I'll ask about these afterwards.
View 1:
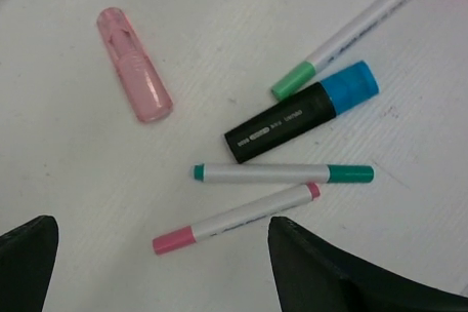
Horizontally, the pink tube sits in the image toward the left.
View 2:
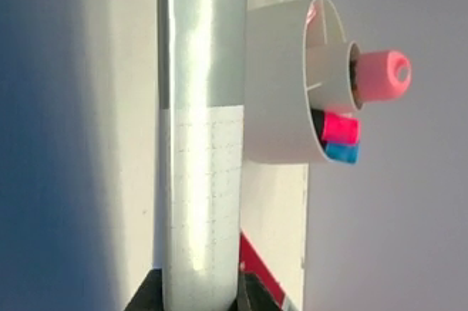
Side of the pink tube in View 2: right.
